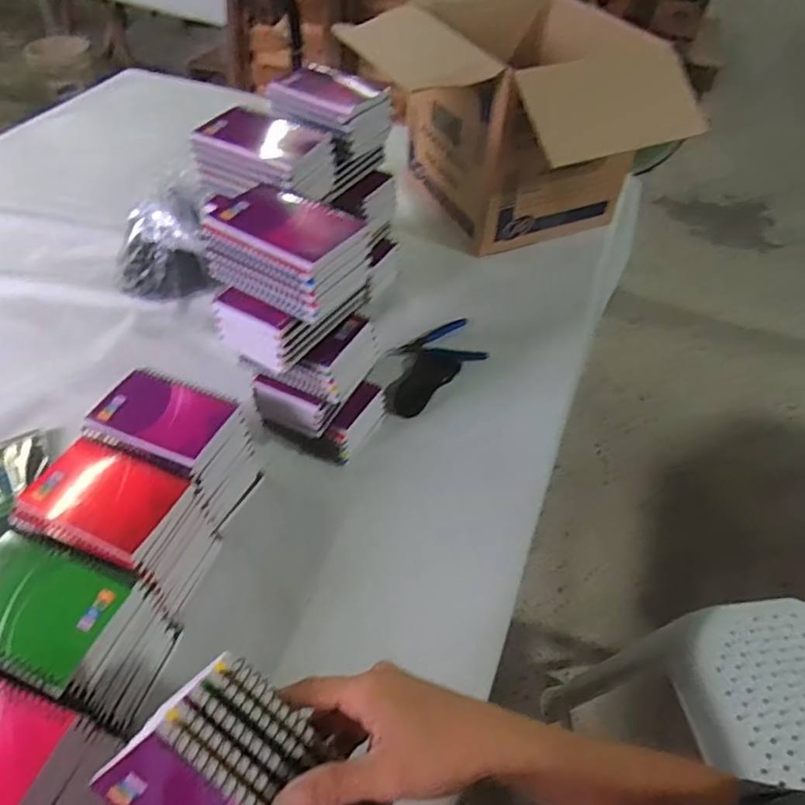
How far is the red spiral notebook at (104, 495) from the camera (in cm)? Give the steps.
Opposite edges: (10, 522), (197, 507)
Real size ≈ 17.0 cm
Apparent size = √((197 − 10)² + (522 − 507)²) = 188 px
Focal length ≈ 580 px
Distance from the camera = focal length × real size / apparent size = 580 × 17.0 / 188 = 52.4 cm
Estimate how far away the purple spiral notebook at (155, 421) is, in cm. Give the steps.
Opposite edges: (114, 387), (249, 435)
Real size ≈ 14.5 cm
Apparent size = √((249 − 114)² + (435 − 387)²) = 143 px
Distance from the camera = focal length × real size / apparent size = 580 × 14.5 / 143 = 58.8 cm
